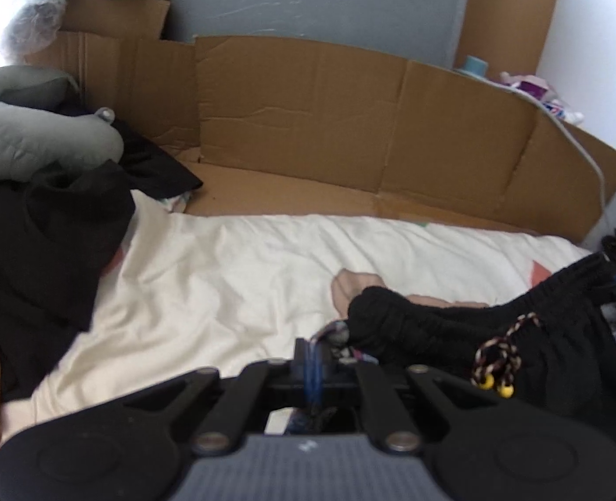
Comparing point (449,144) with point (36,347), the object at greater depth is point (449,144).
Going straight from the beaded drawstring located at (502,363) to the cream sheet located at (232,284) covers 24.9 cm.
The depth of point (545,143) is 37.0 cm.
